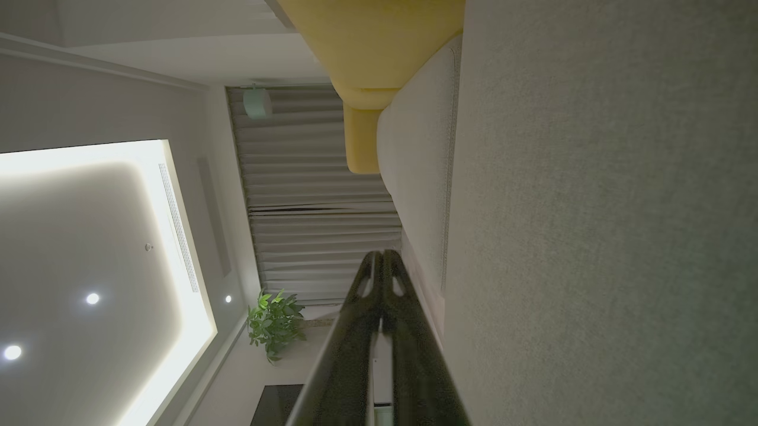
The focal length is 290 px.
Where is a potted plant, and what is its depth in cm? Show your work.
Location: (273, 322)
Opposite edges: (250, 341), (297, 304)
Span in pixels = √((297 − 250)² + (341 − 304)²) = 60 px
True span ≈ 66.8 cm
Distance from the camera = focal length × true span / span in pixels = 290 × 66.8 / 60 = 322.9 cm
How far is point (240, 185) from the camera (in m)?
3.707
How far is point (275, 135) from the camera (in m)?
3.566
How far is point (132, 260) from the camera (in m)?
2.260
